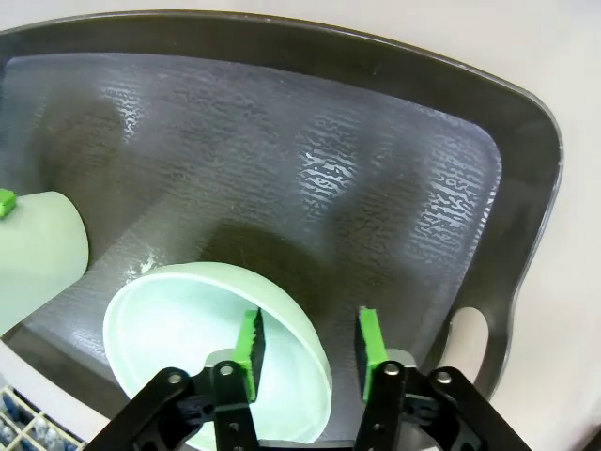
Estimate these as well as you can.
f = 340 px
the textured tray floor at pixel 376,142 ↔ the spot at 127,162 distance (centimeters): 13.4
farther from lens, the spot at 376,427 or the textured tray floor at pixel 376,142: textured tray floor at pixel 376,142
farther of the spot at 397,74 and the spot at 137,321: spot at 137,321
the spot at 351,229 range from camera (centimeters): 16.1
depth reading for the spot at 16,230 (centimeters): 13.9
